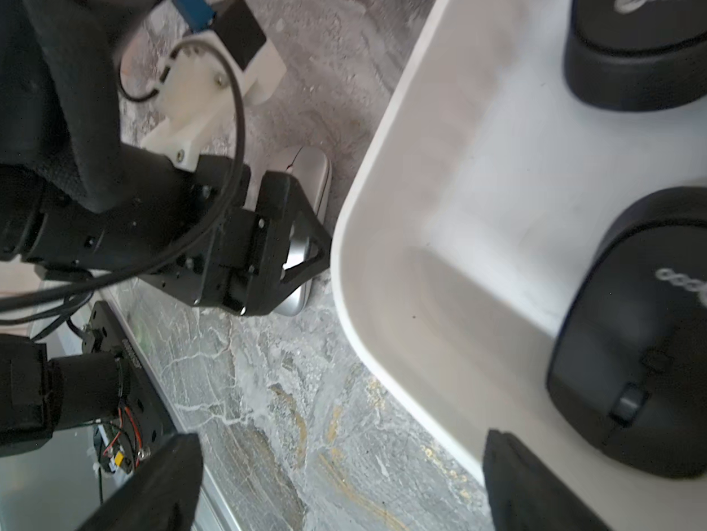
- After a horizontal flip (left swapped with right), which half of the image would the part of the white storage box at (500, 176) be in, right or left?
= left
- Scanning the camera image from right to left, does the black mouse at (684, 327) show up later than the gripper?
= no
